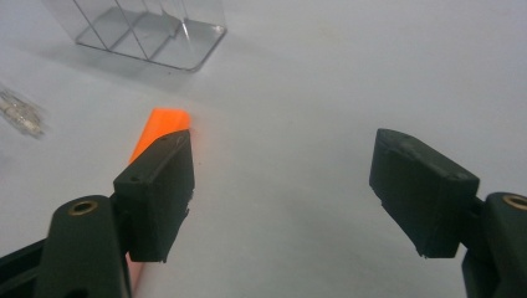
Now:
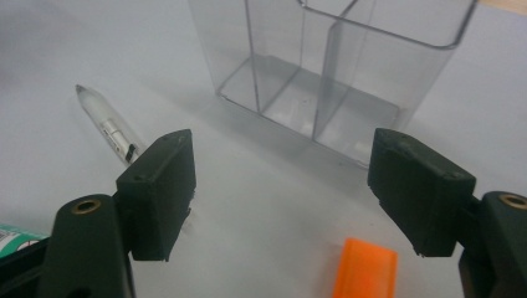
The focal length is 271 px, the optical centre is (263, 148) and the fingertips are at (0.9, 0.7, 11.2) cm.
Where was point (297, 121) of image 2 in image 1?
[140, 50]
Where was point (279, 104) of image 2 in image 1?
[125, 42]
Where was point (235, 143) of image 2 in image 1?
[88, 74]
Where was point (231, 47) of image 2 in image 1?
out of view
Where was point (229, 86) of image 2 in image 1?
[85, 35]
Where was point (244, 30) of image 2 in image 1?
out of view
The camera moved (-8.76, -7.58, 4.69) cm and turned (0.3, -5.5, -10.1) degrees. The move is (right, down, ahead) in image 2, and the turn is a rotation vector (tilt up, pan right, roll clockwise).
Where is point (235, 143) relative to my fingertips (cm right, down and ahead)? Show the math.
Same point in image 1: (88, 74)
Lens distortion: small
With the camera's turn undone = (88, 74) rotated by (-0.3, 5.5, 10.1) degrees = (137, 54)
Shift in x = 137 - 235 = -98 px
Pixels from centre = 137 - 263 = -126 px
Depth = (focal length * move right - pixels from centre * move ahead) / shift = (271 * (-8.76) - (-126) * 4.69) / (-98) = (-2373.96 - (-590.94)) / (-98) = -1783.02 / (-98) = 18.2 cm
Right of the camera = (x - centre x) * depth / focal length = (235 - 263) * 18.2 / 271 = -1.9 cm
Down from the camera = (y - centre y) * depth / focal length = (143 - 148) * 18.2 / 271 = -0.3 cm
From the fingertips = (right, down, depth) - fingertips = (-1.9, -0.3, 18.2) - (0.9, 0.7, 11.2) = (-2.8, -1.0, 7.0) cm
Between the fingers? no
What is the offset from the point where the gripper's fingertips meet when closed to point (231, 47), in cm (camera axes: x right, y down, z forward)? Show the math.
Same point in image 1: out of view, so can't triangulate
Estimated depth: about 14.9 cm
Right of the camera = (x - centre x) * depth / focal length = (231 - 263) * 14.9 / 271 = -1.8 cm
Down from the camera = (y - centre y) * depth / focal length = (47 - 148) * 14.9 / 271 = -5.6 cm
From the fingertips = (right, down, depth) - fingertips = (-1.8, -5.6, 14.9) - (0.9, 0.7, 11.2) = (-2.7, -6.3, 3.7) cm
Between the fingers? no
